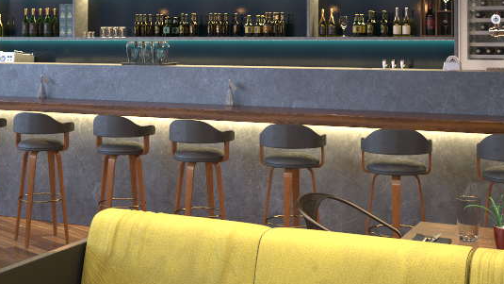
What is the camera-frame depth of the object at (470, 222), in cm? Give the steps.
Edge pixels: (468, 196), (469, 243)
Real span across the view ≈ 19.9 cm
Apparent span = √((469 − 468)² + (243 − 196)²) = 47 px
Focal length ≈ 840 px
Distance = focal length × real span ÷ apparent span = 840 × 19.9 ÷ 47 = 355.7 cm
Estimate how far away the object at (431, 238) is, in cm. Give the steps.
Edge pixels: (414, 236), (451, 240)
Real span across the view ≈ 15.9 cm
Apparent span = √((451 − 414)² + (240 − 236)²) = 37 px
Distance = focal length × real span ÷ apparent span = 840 × 15.9 ÷ 37 = 361.0 cm
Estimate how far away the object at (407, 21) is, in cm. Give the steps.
Edge pixels: (408, 7), (404, 36)
Real span across the view ≈ 28.3 cm
Apparent span = √((408 − 404)² + (36 − 7)²) = 29 px
Distance = focal length × real span ÷ apparent span = 840 × 28.3 ÷ 29 = 819.7 cm
